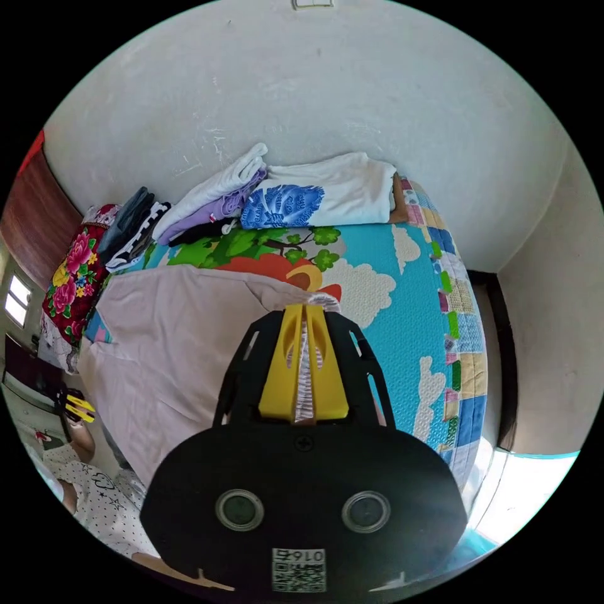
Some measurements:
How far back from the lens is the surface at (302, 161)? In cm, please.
It's 50.4 cm away.
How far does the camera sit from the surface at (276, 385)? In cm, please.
6.8 cm.
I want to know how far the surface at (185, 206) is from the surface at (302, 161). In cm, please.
Just about 41.8 cm.
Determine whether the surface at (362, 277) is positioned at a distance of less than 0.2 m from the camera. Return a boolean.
false
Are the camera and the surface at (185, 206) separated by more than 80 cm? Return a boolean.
false
